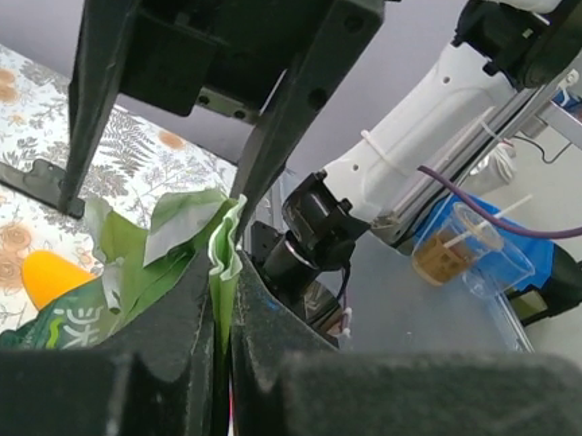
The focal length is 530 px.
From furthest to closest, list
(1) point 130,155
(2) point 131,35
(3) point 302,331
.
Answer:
(1) point 130,155
(2) point 131,35
(3) point 302,331

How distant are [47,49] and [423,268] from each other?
68.2 centimetres

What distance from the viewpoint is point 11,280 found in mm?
426

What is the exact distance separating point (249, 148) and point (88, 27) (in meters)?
0.087

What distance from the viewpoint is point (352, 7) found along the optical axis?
0.198 metres

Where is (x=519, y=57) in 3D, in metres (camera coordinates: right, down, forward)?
(0.198, -0.141, 0.478)

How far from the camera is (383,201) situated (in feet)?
1.853

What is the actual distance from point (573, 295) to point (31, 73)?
6.605 ft

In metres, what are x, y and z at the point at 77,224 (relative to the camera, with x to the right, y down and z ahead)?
(-0.217, 0.007, 0.518)

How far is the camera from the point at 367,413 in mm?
32

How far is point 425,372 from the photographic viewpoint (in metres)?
0.034

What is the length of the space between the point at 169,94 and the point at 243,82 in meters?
0.037

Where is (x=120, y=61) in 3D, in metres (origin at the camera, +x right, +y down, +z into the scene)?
(-0.068, -0.063, 0.202)

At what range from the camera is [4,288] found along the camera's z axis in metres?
0.417

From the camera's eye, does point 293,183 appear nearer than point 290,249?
No

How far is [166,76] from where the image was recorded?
0.241m

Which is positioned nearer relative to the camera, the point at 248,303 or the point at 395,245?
the point at 248,303

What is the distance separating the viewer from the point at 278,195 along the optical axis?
0.821 meters

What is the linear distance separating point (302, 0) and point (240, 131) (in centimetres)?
64.7

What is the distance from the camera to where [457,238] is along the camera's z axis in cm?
86.5

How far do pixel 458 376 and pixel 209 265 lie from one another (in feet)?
0.293

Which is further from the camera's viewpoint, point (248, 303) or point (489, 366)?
point (248, 303)

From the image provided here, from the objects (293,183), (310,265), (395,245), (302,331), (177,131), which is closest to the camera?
(302,331)
